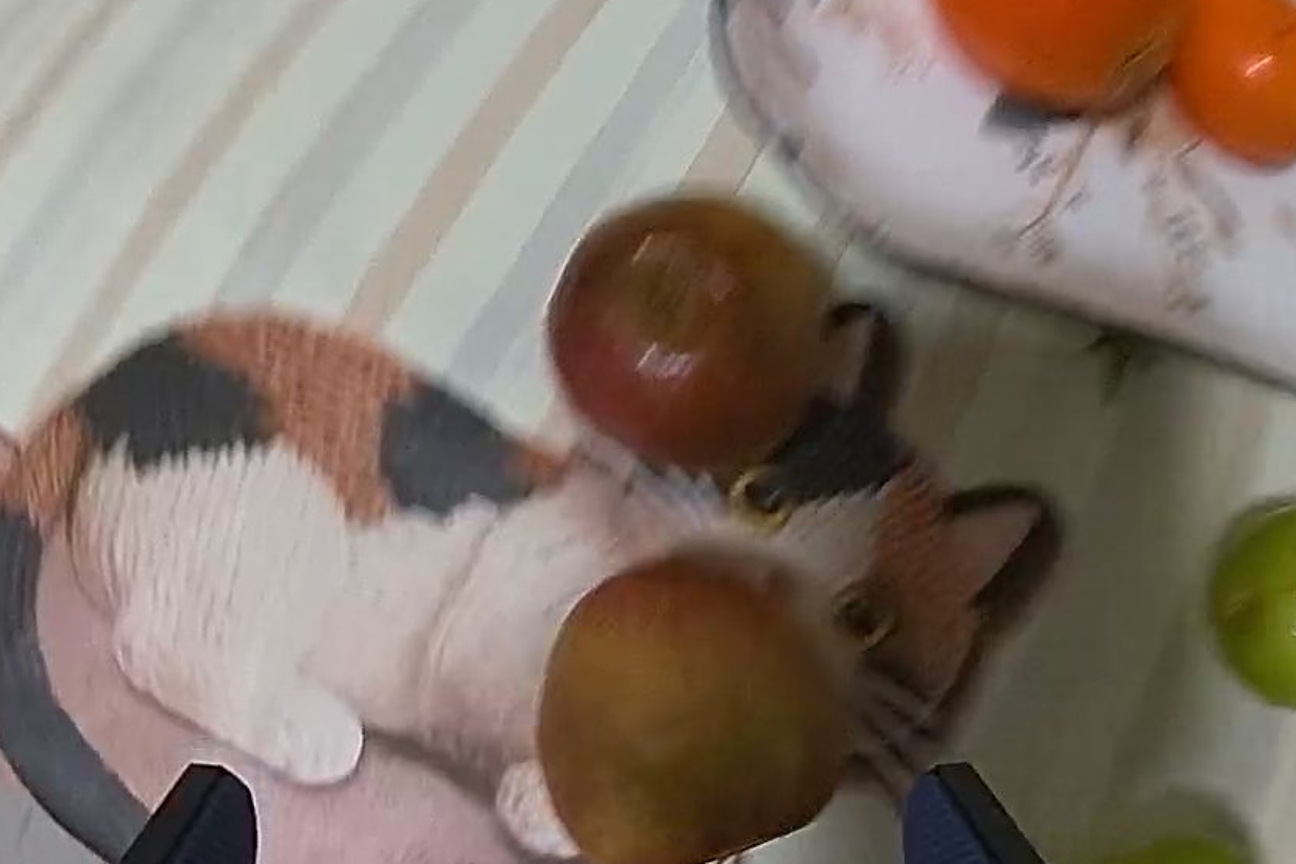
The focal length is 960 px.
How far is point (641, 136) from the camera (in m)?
0.255
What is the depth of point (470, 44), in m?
0.263
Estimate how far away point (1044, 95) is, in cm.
22.0
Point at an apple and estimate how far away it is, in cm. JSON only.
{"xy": [694, 710], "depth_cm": 17.2}
